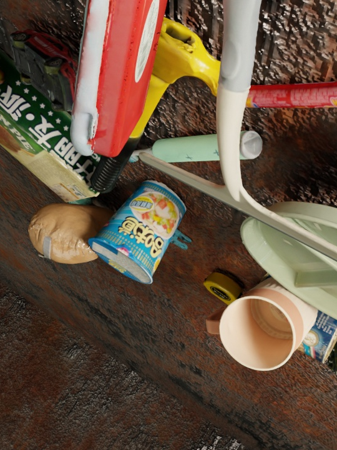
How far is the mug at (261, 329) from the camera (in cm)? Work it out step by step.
Opposite edges: (213, 314), (285, 363)
Physical size: about 9.9 cm
Apparent size = sqrt((285 - 213)^2 + (363 - 314)^2) = 87 px
Focal length: about 570 px
Distance from the camera = focal length * physical size / apparent size = 570 * 9.9 / 87 = 64.9 cm
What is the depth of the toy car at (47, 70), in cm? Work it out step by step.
Opposite edges: (10, 35), (74, 93)
Physical size: about 8.6 cm
Apparent size = sqrt((74 - 10)^2 + (93 - 35)^2) = 86 px
Distance from the camera = focal length * physical size / apparent size = 570 * 8.6 / 86 = 57.0 cm
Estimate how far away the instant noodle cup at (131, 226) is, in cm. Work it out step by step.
Opposite edges: (175, 193), (114, 268)
Physical size: about 12.6 cm
Apparent size = sqrt((175 - 114)^2 + (268 - 193)^2) = 97 px
Distance from the camera = focal length * physical size / apparent size = 570 * 12.6 / 97 = 74.0 cm
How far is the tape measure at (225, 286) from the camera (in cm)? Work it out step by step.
Opposite edges: (208, 275), (238, 297)
Physical size: about 5.7 cm
Apparent size = sqrt((238 - 208)^2 + (297 - 275)^2) = 37 px
Distance from the camera = focal length * physical size / apparent size = 570 * 5.7 / 37 = 87.8 cm
